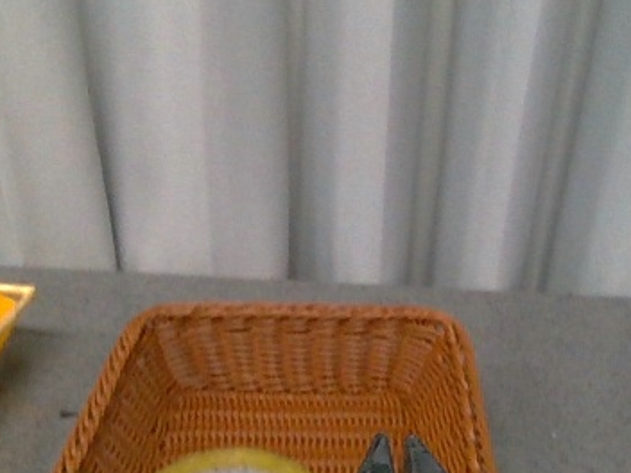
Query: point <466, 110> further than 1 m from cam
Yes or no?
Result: No.
